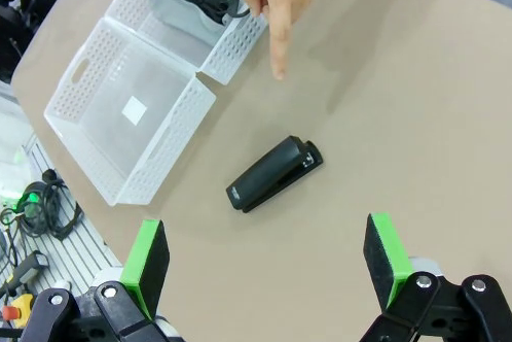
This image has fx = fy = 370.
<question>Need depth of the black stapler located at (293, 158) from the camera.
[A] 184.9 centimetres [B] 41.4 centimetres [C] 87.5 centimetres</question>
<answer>[B]</answer>
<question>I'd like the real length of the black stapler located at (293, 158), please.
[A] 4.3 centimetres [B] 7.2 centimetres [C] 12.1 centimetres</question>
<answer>[C]</answer>
